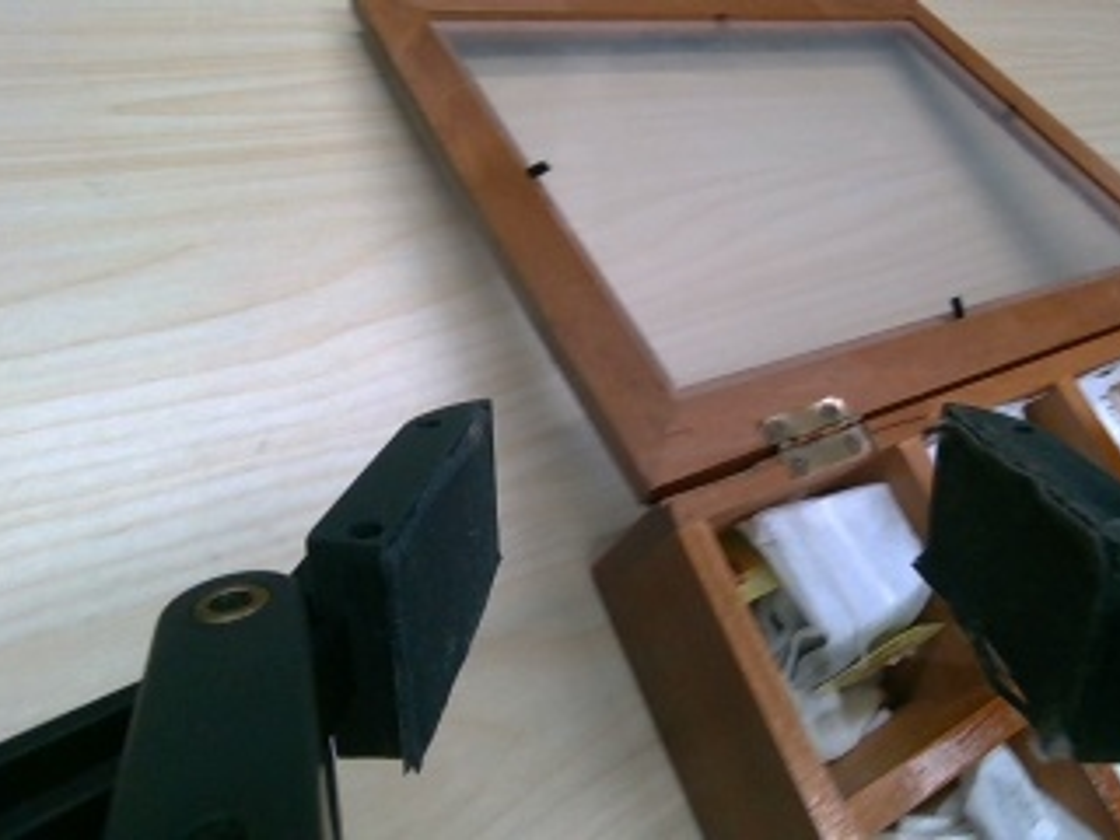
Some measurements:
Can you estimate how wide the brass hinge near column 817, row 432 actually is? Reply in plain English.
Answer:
The brass hinge near column 817, row 432 is approximately 1.5 centimeters in width.
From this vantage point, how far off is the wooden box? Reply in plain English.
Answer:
Relative to the camera, the wooden box sits at a depth of 27.6 centimeters.
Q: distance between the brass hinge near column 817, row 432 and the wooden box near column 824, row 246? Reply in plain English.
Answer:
The estimated distance from the wooden box near column 824, row 246 to the brass hinge near column 817, row 432 is 12.8 centimeters.
